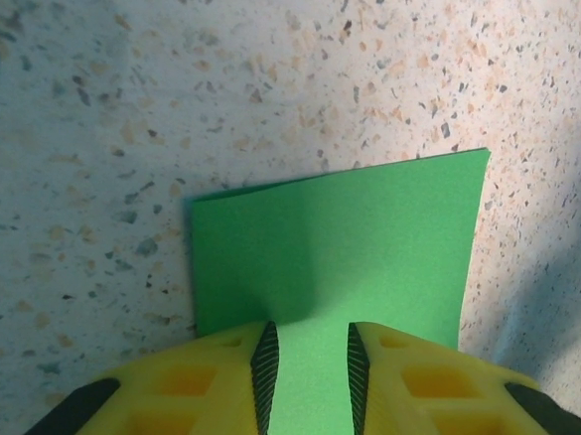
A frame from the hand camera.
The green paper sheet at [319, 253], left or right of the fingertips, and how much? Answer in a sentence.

It comes to 0.002 m to the right.

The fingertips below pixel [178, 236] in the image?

Yes.

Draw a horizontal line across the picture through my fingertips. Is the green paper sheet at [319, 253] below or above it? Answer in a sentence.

The green paper sheet at [319, 253] appears above the fingertips in the picture.

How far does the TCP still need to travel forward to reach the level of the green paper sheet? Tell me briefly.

Close to 0.012 m.

